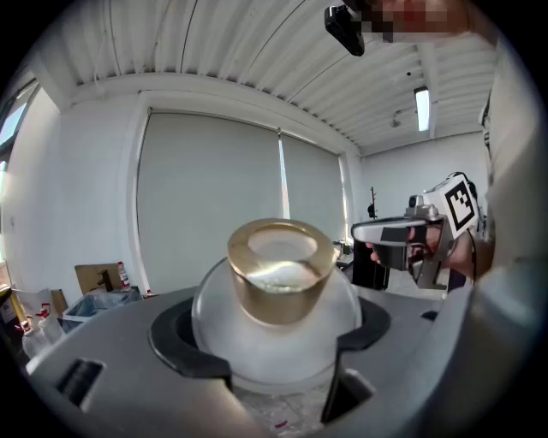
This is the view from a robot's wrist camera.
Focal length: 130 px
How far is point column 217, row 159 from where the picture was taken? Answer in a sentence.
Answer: Along the camera's viewing axis, point column 217, row 159 is 1.40 m out.
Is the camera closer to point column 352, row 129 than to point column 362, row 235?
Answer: No
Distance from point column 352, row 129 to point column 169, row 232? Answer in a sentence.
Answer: The straight-line distance between point column 169, row 232 and point column 352, row 129 is 3.78 m.
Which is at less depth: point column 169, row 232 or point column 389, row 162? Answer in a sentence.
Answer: Between point column 169, row 232 and point column 389, row 162, the one more in the foreground is point column 169, row 232.
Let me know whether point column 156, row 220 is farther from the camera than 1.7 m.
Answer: No
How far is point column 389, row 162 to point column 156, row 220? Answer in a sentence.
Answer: In the real scene, point column 389, row 162 and point column 156, row 220 are separated by 4.85 m, point to point.
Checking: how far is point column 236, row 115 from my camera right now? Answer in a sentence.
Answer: Looking through the camera, point column 236, row 115 is about 1.47 m away.
